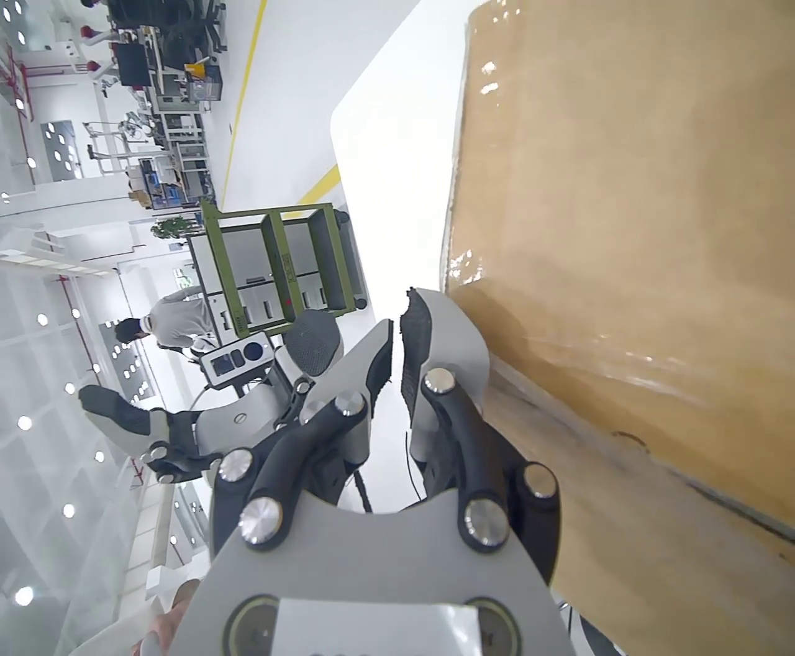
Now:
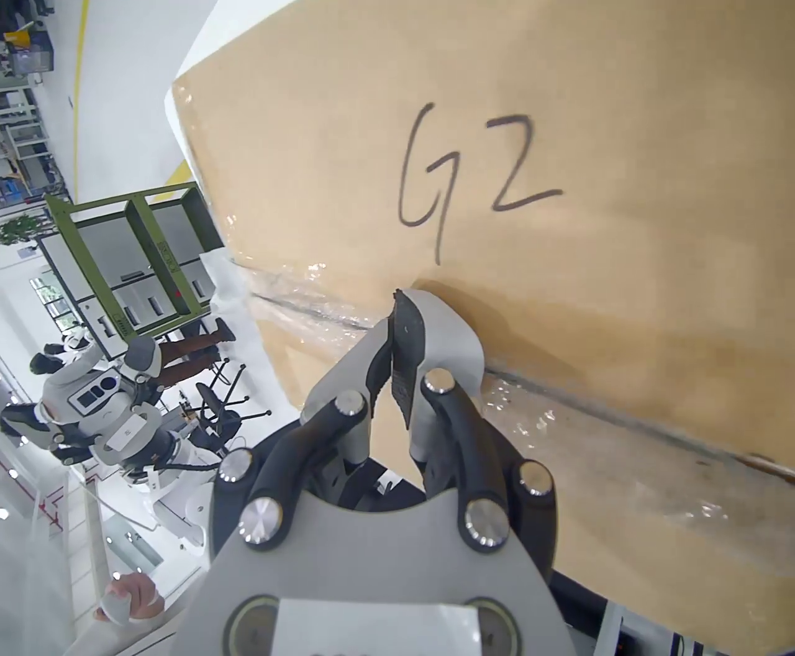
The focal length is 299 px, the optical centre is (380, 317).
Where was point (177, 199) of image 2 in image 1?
[304, 218]
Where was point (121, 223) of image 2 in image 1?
[256, 234]
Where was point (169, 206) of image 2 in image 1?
[297, 223]
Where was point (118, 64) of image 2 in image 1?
[275, 98]
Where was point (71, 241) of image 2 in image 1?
[214, 243]
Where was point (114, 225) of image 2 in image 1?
[250, 234]
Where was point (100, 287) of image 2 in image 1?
[229, 285]
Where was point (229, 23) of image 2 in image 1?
[425, 26]
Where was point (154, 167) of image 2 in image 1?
[290, 189]
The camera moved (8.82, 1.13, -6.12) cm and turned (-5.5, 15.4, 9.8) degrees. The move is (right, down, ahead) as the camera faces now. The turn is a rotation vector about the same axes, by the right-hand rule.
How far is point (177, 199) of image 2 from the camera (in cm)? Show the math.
Match in image 1: (304, 218)
Lens distortion: small
Without the rotation = (304, 218) rotated by (5.5, -15.4, -9.8) degrees = (183, 195)
Parallax in x = 183 - 177 = 6 px, too small to triangulate
Depth by eye ≈ 160.1 cm
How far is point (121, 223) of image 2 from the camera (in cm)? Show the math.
Match in image 1: (256, 234)
Lens distortion: small
Without the rotation = (256, 234) rotated by (5.5, -15.4, -9.8) degrees = (122, 219)
Parallax in y = 219 - 223 = -4 px, too small to triangulate
Depth by eye ≈ 148.2 cm
